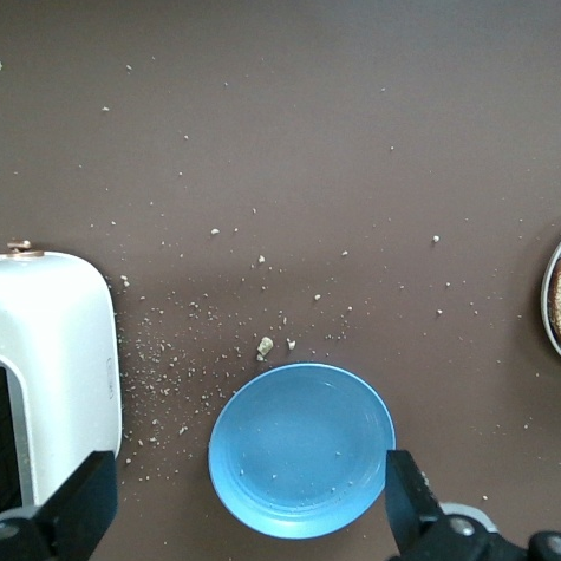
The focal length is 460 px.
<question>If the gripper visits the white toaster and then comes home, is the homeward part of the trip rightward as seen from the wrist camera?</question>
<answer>Yes</answer>
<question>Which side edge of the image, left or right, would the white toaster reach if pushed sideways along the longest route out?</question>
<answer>Right</answer>
